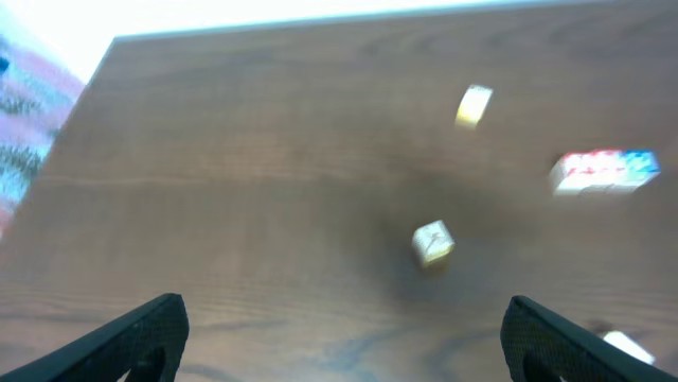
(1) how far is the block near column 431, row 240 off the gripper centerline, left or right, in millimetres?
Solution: That's 97 millimetres to the right.
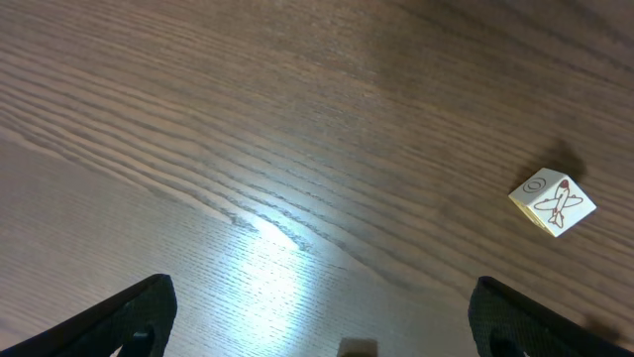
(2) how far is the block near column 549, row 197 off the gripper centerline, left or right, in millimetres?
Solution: That's 147 millimetres to the right.
